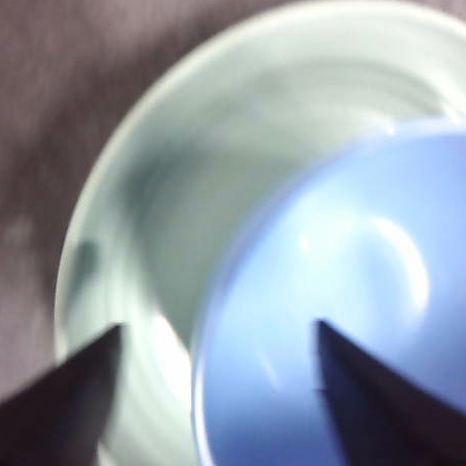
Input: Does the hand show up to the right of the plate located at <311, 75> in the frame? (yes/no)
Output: No.
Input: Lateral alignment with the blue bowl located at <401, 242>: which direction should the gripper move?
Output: Right.
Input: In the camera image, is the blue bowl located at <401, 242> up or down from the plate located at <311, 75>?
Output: Down.
